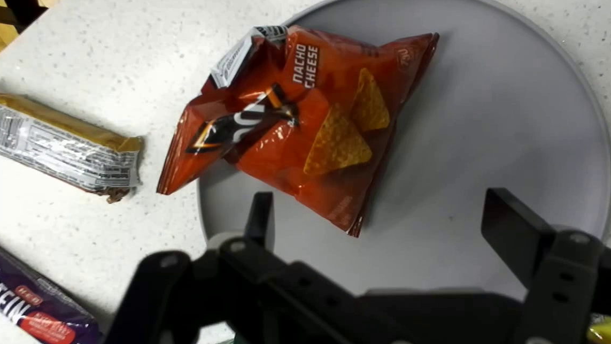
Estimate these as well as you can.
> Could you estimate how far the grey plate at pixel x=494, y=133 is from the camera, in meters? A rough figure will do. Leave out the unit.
0.25
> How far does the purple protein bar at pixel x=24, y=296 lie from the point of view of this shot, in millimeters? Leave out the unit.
294
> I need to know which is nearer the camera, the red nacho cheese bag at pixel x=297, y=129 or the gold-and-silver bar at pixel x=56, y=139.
red nacho cheese bag
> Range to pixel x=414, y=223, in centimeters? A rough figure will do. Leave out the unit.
27
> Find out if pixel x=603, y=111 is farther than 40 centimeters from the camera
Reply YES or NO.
NO.
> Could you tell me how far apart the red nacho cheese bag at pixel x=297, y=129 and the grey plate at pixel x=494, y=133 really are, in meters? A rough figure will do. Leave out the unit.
0.14
